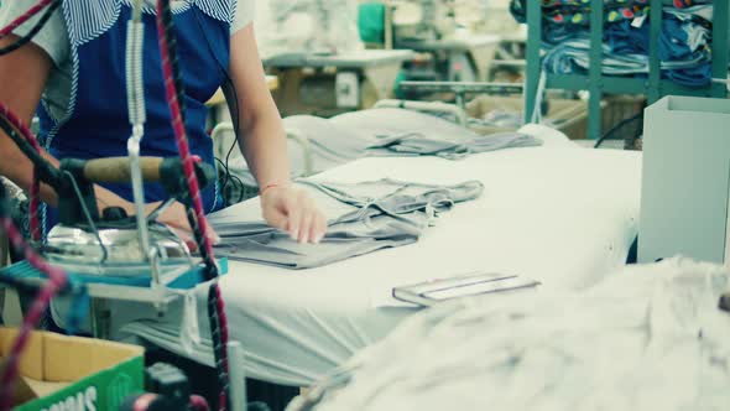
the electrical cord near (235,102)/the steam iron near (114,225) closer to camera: the steam iron
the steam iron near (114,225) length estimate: 25 cm
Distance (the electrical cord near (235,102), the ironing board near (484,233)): 59 cm
